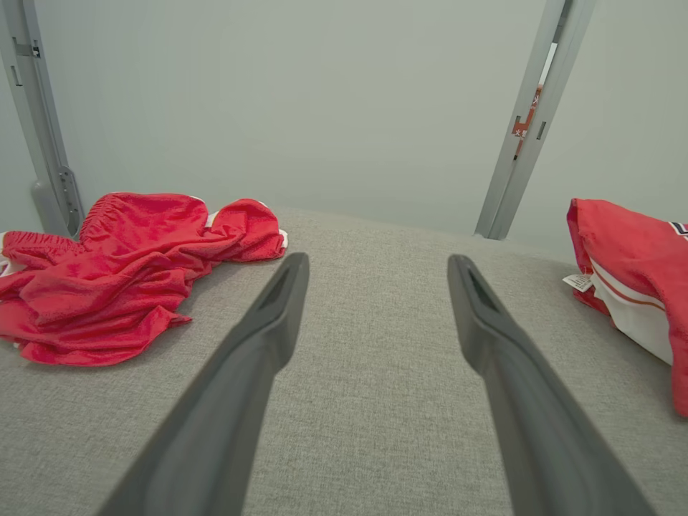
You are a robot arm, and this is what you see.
Is point [684, 85] nearer to the point the photo was taken from than the red jersey at [668, 286]? Answer yes or no. Answer: No
Give me the range from the camera to point [627, 433]. No need to be exact. Answer: 23 cm
Tell me the distance between the red jersey at [668, 286] and point [597, 160]. No need to be exact. Answer: 55 cm
